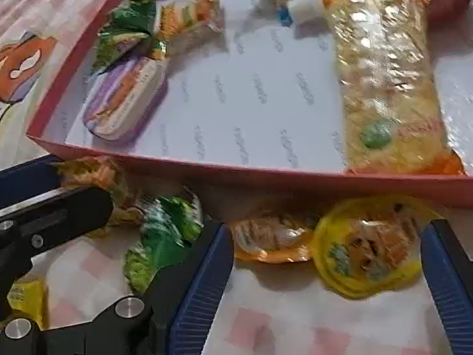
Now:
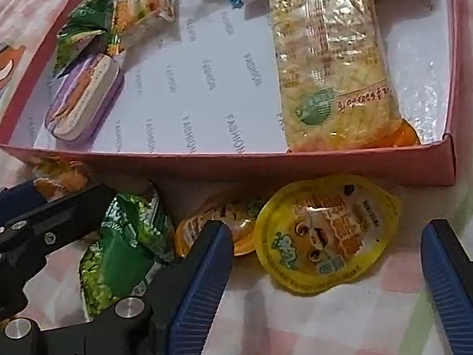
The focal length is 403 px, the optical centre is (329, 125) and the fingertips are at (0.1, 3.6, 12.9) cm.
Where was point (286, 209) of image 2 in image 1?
[342, 222]
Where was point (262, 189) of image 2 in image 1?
[315, 202]
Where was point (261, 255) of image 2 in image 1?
[318, 263]
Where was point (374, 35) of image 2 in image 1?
[430, 72]
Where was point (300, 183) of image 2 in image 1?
[355, 200]
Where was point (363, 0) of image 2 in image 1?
[422, 39]
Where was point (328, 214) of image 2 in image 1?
[379, 228]
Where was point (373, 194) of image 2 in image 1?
[421, 213]
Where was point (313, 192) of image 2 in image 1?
[368, 208]
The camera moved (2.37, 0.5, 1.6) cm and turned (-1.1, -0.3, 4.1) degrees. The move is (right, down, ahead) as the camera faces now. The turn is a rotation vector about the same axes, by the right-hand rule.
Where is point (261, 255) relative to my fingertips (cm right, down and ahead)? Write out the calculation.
Same point in image 1: (318, 263)
Lens distortion: small
Corrected for the turn = (318, 263) rotated by (1.1, 0.3, -4.1) degrees = (330, 255)
Shift in x = 330 - 261 = 69 px
Pixels from centre = 330 - 329 = 1 px
Depth = (focal length * move right - pixels from centre * move ahead) / shift = (403 * 2.37 - 1 * 1.6) / 69 = (955.11 - 1.6) / 69 = 953.51 / 69 = 13.8 cm
Right of the camera ≈ -2.4 cm
Down from the camera ≈ 4.7 cm
Offset = (right, down, depth) - fingertips = (-2.4, 4.7, 13.8) - (0.1, 3.6, 12.9) = (-2.5, 1.1, 0.9) cm
Is that point where the fingertips would close? maybe
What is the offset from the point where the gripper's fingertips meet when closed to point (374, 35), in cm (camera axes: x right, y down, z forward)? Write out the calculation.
Same point in image 1: (430, 72)
Lens distortion: small
Corrected for the turn = (430, 72) rotated by (1.1, 0.3, -4.1) degrees = (428, 57)
Shift in x = 428 - 374 = 54 px
Pixels from centre = 428 - 329 = 99 px
Depth = (focal length * move right - pixels from centre * move ahead) / shift = (403 * 2.37 - 99 * 1.6) / 54 = (955.11 - 158.4) / 54 = 796.71 / 54 = 14.8 cm
Right of the camera = (x - centre x) * depth / focal length = (374 - 329) * 14.8 / 403 = 1.7 cm
Down from the camera = (y - centre y) * depth / focal length = (35 - 125) * 14.8 / 403 = -3.3 cm
Offset = (right, down, depth) - fingertips = (1.7, -3.3, 14.8) - (0.1, 3.6, 12.9) = (1.6, -6.9, 1.9) cm
Is that point where the fingertips would close? no
